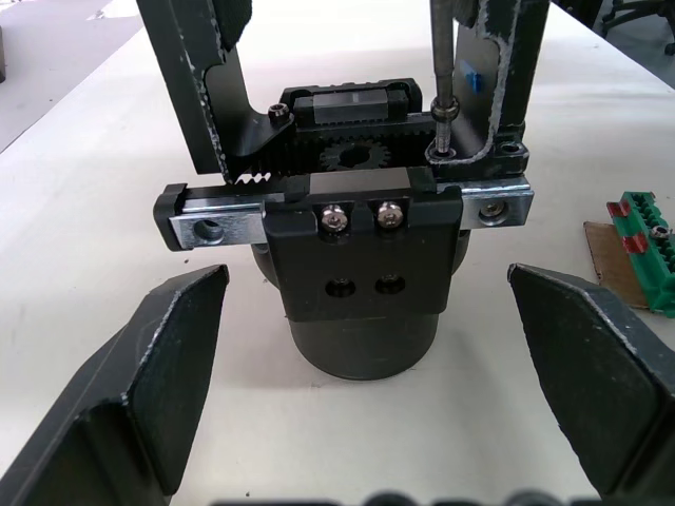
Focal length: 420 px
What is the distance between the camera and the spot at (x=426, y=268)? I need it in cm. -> 7.5 centimetres
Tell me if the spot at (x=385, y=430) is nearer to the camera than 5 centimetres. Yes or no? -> no
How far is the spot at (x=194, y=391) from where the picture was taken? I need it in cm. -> 7.9 centimetres
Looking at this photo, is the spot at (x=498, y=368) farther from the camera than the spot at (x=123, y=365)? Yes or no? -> yes
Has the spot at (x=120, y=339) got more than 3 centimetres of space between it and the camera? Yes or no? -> yes
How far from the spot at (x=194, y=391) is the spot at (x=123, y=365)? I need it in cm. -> 2.2 centimetres
